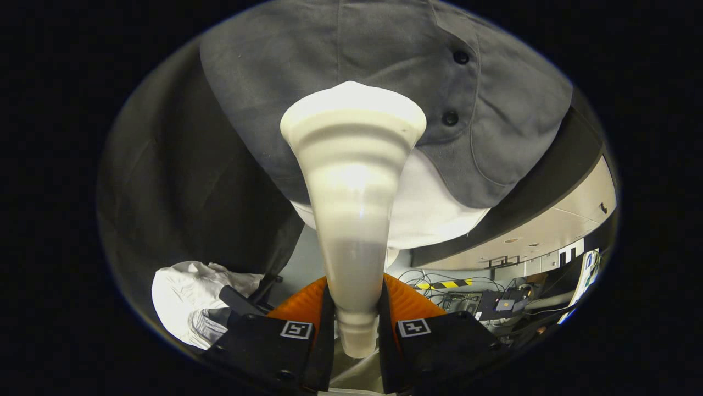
| viewer distance to the white garment at (x=428, y=209) | 22 cm |
| estimated depth of the point at (x=411, y=86) | 10 cm |
| more distant of the point at (x=274, y=225) / the point at (x=340, y=271) | the point at (x=274, y=225) |
| camera-to-garment steamer at (x=351, y=220) distance | 10 cm |
| camera-to-point at (x=272, y=97) distance | 11 cm |
| the point at (x=492, y=162) z distance from camera | 15 cm |
| the point at (x=345, y=260) distance from lens | 10 cm |
